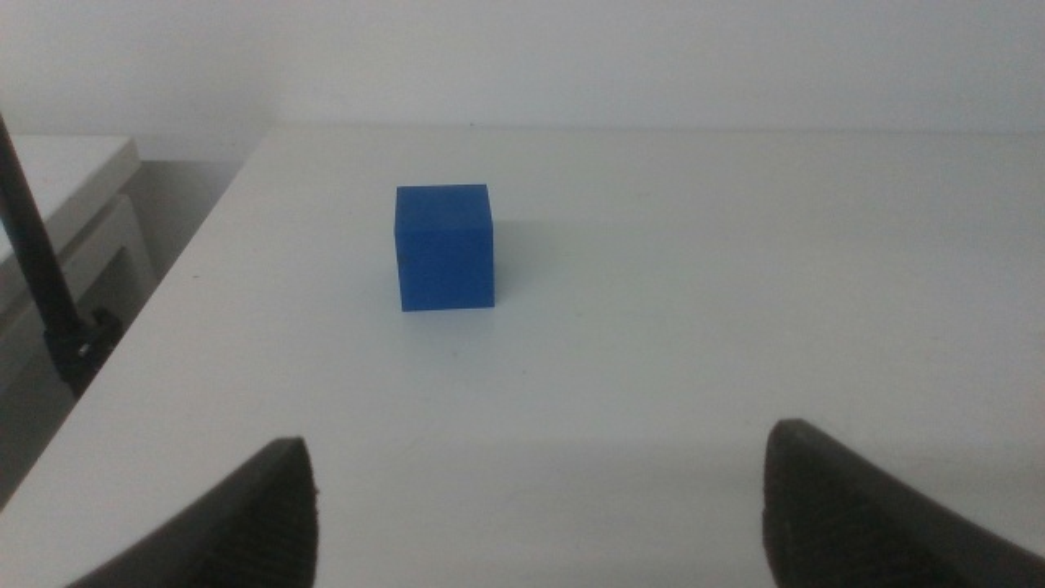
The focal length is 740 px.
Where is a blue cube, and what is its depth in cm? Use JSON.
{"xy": [444, 219], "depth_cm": 38.0}
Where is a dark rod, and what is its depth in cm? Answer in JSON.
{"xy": [26, 234], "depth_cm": 42.0}
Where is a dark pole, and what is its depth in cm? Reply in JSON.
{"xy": [82, 343], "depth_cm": 44.9}
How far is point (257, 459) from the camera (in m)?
0.106
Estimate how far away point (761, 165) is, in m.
0.565
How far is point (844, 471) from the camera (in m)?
0.095
